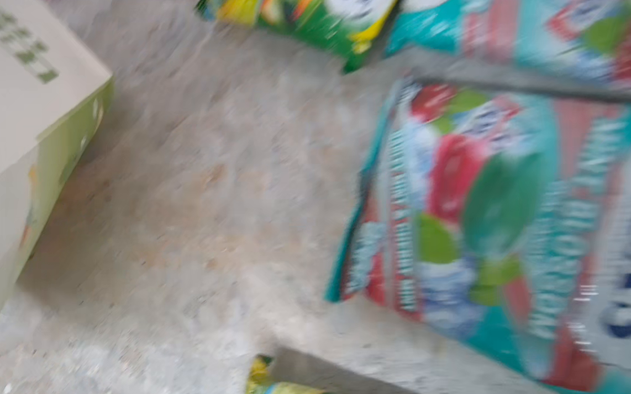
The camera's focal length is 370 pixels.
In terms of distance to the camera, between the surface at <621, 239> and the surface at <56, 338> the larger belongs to the surface at <56, 338>.
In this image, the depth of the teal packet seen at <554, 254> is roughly 19.1 centimeters.
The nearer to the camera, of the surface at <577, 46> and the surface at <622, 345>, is the surface at <622, 345>.
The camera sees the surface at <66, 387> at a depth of 24.1 centimeters.
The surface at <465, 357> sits 21.1 centimeters from the camera.
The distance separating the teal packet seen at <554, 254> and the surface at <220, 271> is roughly 17.8 centimeters.
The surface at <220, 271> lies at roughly 24.5 centimeters from the camera.
